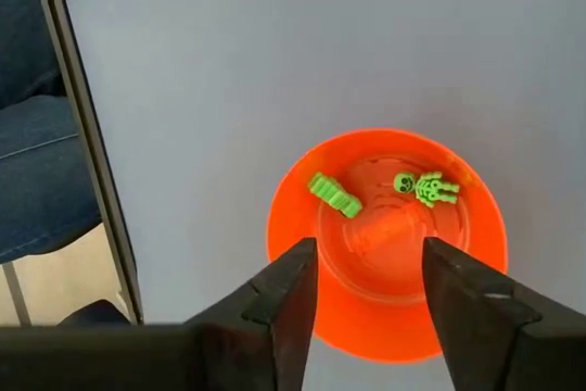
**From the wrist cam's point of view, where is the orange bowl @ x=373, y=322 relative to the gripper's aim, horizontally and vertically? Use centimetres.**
It needs 1 centimetre to the right and 8 centimetres down.

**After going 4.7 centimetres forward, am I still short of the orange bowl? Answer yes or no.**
yes

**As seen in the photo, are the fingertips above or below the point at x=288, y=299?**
The fingertips appear above the point at x=288, y=299 in the photo.

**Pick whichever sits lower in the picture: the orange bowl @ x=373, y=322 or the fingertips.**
In the picture, the orange bowl @ x=373, y=322 appears lower than the fingertips.

